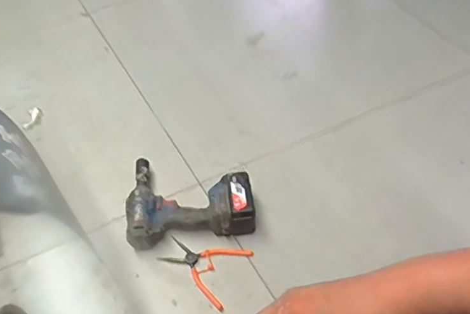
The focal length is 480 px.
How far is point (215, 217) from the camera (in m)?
0.943
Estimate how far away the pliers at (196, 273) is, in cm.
91.8
